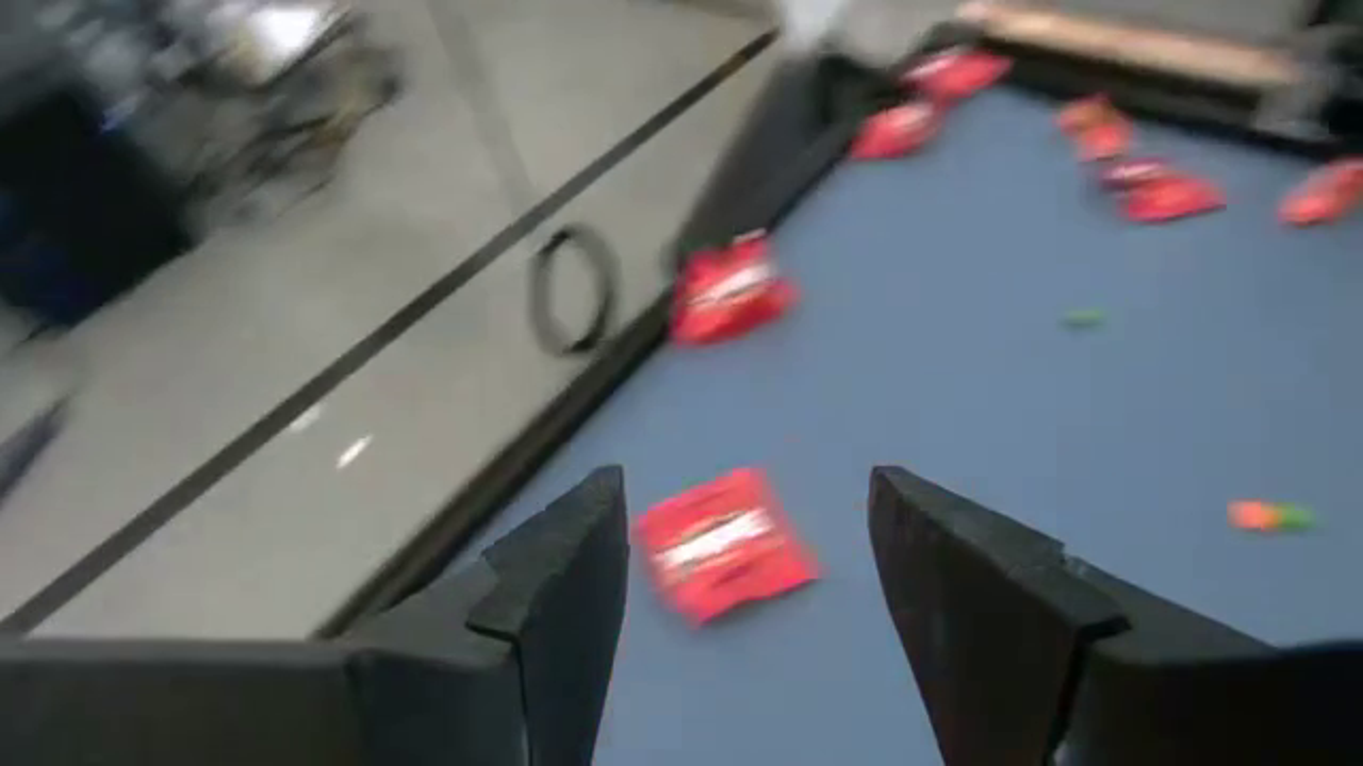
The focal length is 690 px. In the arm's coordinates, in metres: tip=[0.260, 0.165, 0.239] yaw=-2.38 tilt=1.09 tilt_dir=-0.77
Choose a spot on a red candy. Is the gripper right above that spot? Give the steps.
Red candy: pixel (725, 541)
Spot straight below the gripper: below the picture
Gap right in the picture ≈ -0.007 m
Gap up in the picture ≈ 0.126 m
Picture right, in the arm's axes = (cos(yaw), sin(yaw)) = (cos(-2.38), sin(-2.38)) = (-0.724, -0.690)
Picture up, in the arm's axes = (-sin(yaw), cos(yaw)) = (0.690, -0.724)
Move = gap right × picture right + gap up × picture up = -0.007 × (-0.724, -0.690) + 0.126 × (0.690, -0.724) = (0.092, -0.086) m
New position = tip + move = (0.260, 0.165) + (0.092, -0.086) = (0.352, 0.079) m
Distance to move = √(0.092² + (-0.086)²) = 0.126 m
Lined up (within 0.02 m)? 0.126 ≥ 0.02, so no
